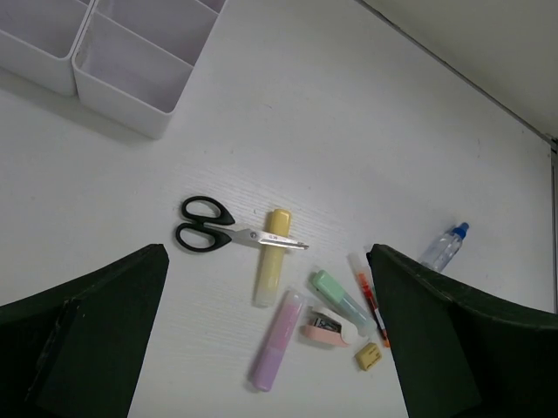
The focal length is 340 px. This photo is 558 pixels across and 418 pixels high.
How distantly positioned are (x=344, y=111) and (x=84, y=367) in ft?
1.638

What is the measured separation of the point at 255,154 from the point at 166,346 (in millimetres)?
247

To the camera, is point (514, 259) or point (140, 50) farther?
point (514, 259)

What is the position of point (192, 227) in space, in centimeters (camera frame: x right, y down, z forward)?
(-9.9, 1.5, 37.9)

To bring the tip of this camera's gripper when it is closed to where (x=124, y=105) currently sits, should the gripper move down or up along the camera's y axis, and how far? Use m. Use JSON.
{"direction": "up", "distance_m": 0.121}

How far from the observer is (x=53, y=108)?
1.124 feet

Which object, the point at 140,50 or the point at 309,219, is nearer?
the point at 140,50

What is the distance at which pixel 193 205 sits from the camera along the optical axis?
39.0cm

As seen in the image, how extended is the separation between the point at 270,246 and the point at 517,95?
684 millimetres

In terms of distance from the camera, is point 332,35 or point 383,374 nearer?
point 383,374

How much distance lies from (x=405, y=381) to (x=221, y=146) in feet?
1.172

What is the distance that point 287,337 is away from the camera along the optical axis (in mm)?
402

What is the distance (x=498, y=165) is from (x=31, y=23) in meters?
0.776

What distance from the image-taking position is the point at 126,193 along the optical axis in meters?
0.360

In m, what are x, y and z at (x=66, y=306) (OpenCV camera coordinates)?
(-0.052, 0.022, 0.082)

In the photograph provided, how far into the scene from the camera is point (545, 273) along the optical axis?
0.697 metres

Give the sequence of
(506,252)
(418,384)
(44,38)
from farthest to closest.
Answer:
(506,252)
(44,38)
(418,384)

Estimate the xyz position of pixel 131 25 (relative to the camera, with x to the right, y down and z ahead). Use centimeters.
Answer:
(-15.9, -19.9, 35.6)

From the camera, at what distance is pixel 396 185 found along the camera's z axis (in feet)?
1.788

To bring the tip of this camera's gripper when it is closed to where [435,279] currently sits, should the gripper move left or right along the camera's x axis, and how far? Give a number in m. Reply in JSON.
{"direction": "right", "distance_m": 0.051}

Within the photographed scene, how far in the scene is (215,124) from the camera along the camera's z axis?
1.383 feet

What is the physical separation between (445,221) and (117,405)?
0.585 m

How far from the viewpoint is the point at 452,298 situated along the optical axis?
0.279 feet

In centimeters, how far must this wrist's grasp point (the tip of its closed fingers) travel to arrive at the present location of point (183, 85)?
26.1

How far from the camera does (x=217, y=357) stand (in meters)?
0.373

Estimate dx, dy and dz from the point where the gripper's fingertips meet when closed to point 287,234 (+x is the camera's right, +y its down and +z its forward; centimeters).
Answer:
(1.3, 0.9, 27.5)

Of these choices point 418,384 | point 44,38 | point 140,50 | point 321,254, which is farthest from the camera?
point 321,254
